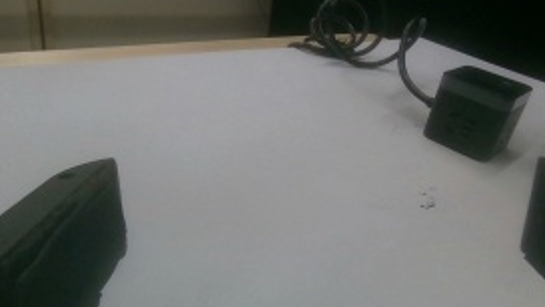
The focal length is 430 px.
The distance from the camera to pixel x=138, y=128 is 306 mm.
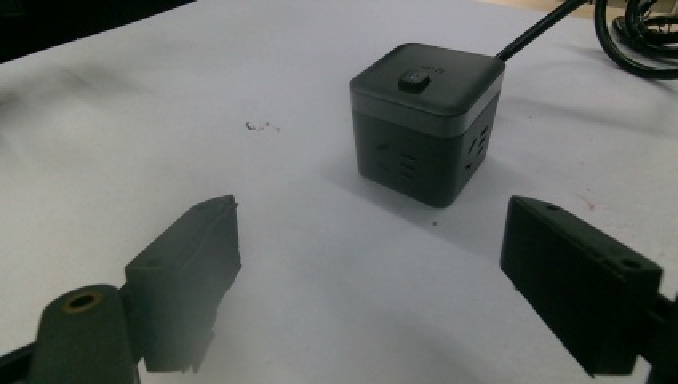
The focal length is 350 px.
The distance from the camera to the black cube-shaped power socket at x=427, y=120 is 148 mm.
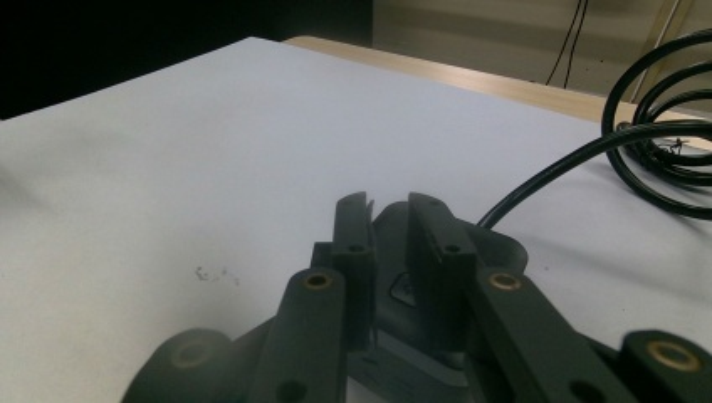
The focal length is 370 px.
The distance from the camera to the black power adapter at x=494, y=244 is 136 mm.
